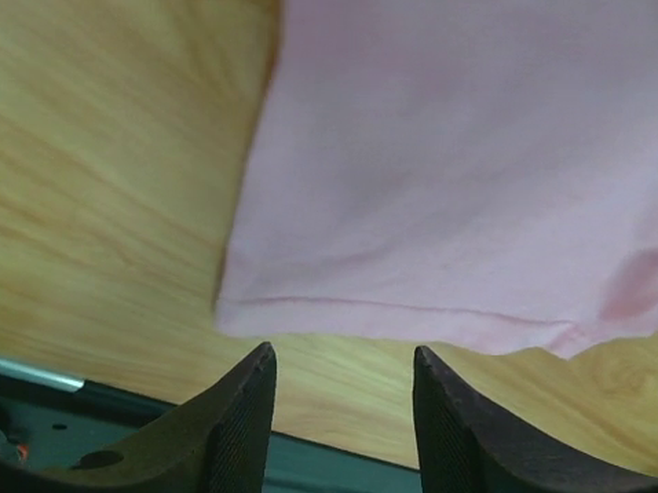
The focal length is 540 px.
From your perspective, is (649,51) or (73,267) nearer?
(649,51)

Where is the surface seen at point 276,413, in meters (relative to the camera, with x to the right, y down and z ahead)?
(-0.028, 0.090, 0.283)

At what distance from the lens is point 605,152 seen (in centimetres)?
15.9

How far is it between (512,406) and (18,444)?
0.882ft

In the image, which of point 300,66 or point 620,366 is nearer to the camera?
point 300,66

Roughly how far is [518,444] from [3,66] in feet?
0.43

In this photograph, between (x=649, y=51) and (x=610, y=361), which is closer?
(x=649, y=51)

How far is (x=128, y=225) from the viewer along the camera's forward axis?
164mm

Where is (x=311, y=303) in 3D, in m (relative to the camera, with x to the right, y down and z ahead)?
(-0.007, 0.022, 0.205)

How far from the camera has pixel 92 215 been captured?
0.16 meters

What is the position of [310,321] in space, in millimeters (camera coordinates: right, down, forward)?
(-7, 30, 215)

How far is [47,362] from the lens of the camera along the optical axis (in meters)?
0.22

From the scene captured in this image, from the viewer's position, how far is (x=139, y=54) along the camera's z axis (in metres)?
0.12

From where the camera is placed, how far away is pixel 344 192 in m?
0.16

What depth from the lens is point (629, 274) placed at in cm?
21.1

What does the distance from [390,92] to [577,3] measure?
0.153ft

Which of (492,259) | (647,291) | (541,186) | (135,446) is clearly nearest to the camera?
(135,446)

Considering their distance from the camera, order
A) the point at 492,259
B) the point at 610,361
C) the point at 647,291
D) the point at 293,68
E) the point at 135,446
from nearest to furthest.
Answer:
the point at 135,446, the point at 293,68, the point at 492,259, the point at 647,291, the point at 610,361

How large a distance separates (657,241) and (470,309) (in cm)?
7.4

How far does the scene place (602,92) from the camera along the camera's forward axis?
14.2cm

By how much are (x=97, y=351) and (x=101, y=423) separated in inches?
2.35

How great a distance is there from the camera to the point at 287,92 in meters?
0.14

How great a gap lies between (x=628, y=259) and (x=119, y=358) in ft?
0.68
